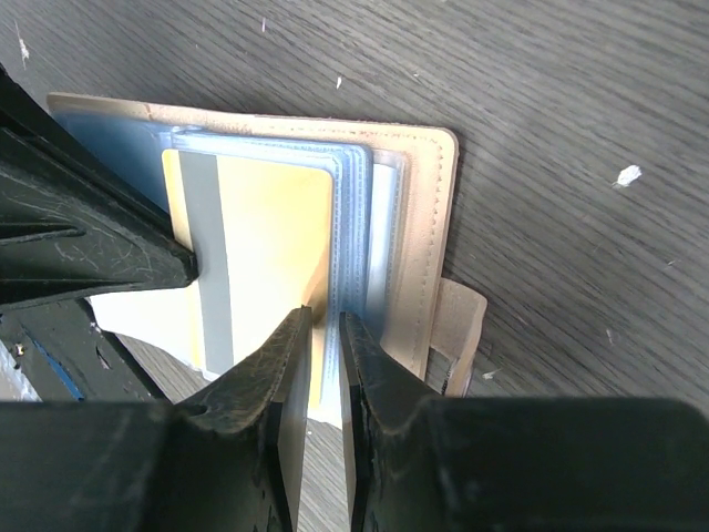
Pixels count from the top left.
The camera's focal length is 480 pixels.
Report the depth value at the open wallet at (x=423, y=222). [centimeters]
13.3

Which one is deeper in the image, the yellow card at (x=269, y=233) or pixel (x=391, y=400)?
yellow card at (x=269, y=233)

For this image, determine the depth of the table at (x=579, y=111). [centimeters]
11.0

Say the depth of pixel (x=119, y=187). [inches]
5.9

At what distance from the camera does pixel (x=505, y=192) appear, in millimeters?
122

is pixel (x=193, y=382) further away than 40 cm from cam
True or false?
False

